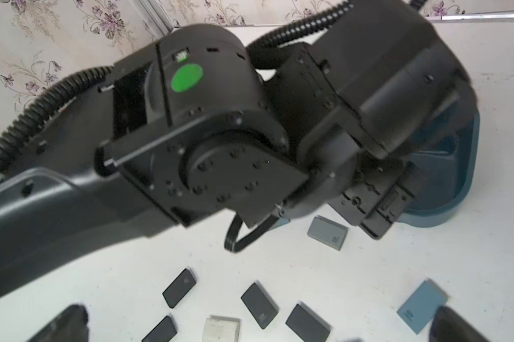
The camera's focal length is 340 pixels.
Approaching the blue eraser at pixel 426,301 to sweep it over to the grey eraser at pixel 327,230: come at it from the right or left, in camera terms?
right
If a tape measure were stretched from the grey eraser at pixel 327,230 to the white eraser at pixel 223,328, which way would it unroll in the image, left or right?
left
A graduated filter darkens the photo progressively toward its bottom edge. Which of the grey eraser at pixel 327,230 or the blue eraser at pixel 426,301 gets darkened more?
the blue eraser
Listing them left to right as the camera sees them, which should I name first, the white eraser at pixel 223,328 or the blue eraser at pixel 426,301?
the white eraser
